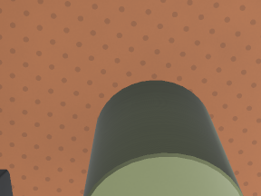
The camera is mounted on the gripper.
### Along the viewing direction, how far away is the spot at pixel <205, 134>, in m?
0.162 metres

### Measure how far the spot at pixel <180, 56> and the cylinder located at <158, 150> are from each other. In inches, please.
2.8 inches

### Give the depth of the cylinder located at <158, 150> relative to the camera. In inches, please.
5.6 inches

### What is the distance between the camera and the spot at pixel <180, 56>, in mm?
201 millimetres

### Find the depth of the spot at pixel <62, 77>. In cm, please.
20.5 centimetres

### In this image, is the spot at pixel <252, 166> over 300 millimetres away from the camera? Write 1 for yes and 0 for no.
0

